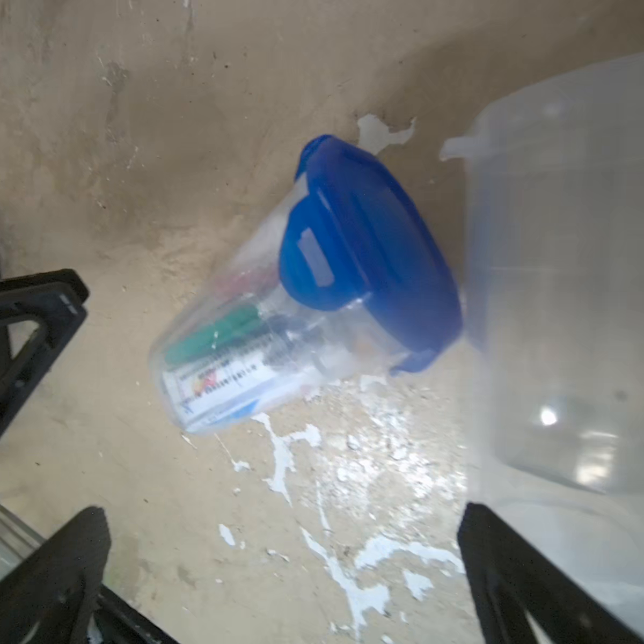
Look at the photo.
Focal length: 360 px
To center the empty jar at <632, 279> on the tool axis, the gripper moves 0.135 m right and 0.039 m up.
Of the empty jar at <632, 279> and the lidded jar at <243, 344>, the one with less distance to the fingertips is the lidded jar.
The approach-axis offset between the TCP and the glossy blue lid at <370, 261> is 0.050 m.
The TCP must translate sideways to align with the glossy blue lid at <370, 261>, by 0.028 m right.
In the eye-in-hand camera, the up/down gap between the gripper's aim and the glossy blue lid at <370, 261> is 0.052 m up.
